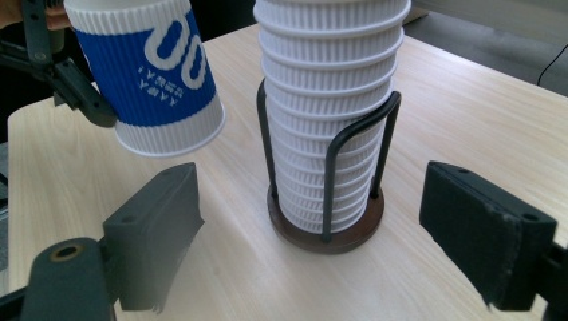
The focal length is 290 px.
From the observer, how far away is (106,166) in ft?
1.104

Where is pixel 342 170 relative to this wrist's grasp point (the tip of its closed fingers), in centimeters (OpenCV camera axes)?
(2.9, 0.0, 7.5)

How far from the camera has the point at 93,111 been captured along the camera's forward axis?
164mm

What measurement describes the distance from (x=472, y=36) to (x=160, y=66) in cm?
210.9

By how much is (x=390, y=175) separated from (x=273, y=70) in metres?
0.191

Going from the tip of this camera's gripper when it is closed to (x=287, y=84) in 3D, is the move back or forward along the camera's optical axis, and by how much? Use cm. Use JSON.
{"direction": "forward", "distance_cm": 4.1}

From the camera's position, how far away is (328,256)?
24.3 centimetres

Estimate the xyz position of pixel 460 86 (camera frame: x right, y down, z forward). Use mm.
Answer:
(238, -99, 389)

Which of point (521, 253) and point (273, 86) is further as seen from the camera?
point (273, 86)

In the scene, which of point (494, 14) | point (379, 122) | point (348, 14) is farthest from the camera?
point (494, 14)

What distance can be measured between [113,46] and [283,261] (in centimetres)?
19.2

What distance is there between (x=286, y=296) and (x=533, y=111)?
359 mm

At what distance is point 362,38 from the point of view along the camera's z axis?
0.130 meters

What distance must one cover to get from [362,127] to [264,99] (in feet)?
0.240

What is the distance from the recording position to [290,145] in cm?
18.5

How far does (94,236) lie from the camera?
0.891 feet

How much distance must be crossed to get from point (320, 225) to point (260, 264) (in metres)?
0.060

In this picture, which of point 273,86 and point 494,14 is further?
point 494,14

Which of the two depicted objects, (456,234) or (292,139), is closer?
(456,234)

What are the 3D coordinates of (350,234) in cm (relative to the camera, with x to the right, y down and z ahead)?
(5.5, 6.2, 24.1)

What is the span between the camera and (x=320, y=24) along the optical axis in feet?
0.411

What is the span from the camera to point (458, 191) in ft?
0.258

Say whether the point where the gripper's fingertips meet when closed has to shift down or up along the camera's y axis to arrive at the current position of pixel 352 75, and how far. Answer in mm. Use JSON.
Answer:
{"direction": "up", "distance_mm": 48}

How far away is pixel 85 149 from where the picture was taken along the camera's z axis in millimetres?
361

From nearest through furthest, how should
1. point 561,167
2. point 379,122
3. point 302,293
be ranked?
point 379,122, point 302,293, point 561,167

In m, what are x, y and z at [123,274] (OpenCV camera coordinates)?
(-0.035, 0.026, 0.064)

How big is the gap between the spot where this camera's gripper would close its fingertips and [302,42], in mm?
64
